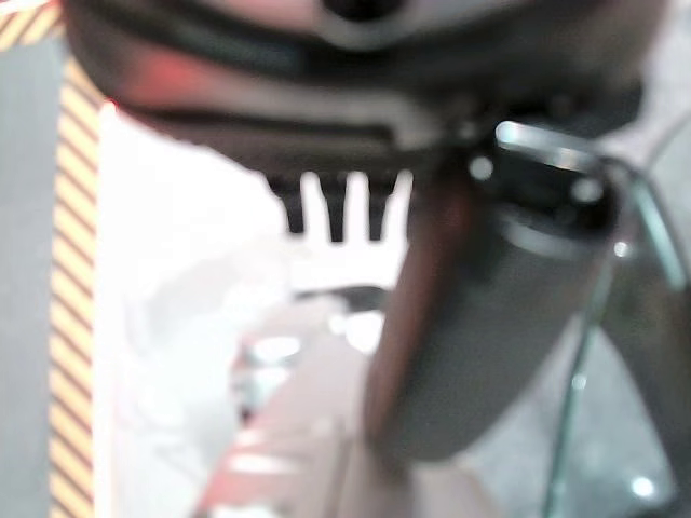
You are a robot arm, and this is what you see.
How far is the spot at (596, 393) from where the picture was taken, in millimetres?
Approximately 247 mm.
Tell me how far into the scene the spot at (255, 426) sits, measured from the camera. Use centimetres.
Around 13.5 cm.
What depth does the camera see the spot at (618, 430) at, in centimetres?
Close to 23.9 cm.
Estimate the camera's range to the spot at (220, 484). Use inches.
Maybe 4.6 in.
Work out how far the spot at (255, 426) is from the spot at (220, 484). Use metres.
I'd say 0.023 m.
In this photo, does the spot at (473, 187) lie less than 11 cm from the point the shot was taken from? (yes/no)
Yes.
